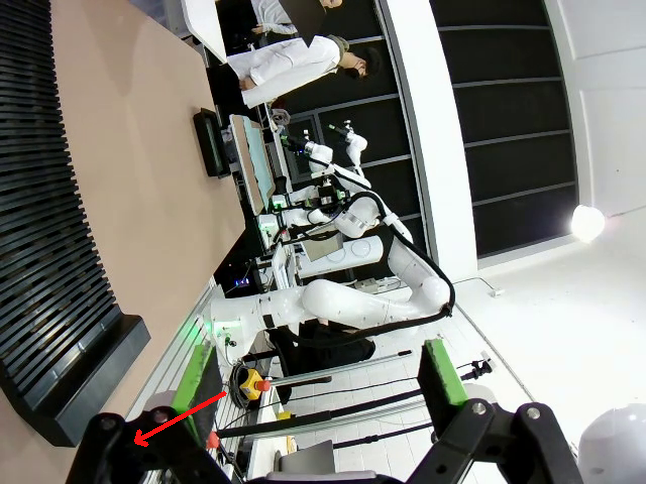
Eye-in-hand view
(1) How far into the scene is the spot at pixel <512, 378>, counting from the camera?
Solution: In this image, the depth of the spot at pixel <512, 378> is roughly 316.9 cm.
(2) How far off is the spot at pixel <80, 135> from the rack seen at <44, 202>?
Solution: The direct distance between the rack seen at <44, 202> and the spot at pixel <80, 135> works out to 14.2 cm.
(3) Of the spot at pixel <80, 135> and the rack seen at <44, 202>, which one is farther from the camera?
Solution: Seen from the camera, of the rack seen at <44, 202> and the spot at pixel <80, 135> the further one is the spot at pixel <80, 135>.
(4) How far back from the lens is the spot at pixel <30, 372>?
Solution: From the viewpoint of this photo, the spot at pixel <30, 372> is 19.5 cm away.
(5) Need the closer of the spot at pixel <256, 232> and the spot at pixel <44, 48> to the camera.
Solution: The spot at pixel <256, 232> and the spot at pixel <44, 48> differ in depth, and the closer of them is the spot at pixel <44, 48>.
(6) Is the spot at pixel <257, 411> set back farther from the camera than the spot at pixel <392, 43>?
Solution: No
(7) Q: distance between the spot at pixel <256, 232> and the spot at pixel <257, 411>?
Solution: Measured point to point, the spot at pixel <256, 232> and the spot at pixel <257, 411> are 117.4 cm apart.
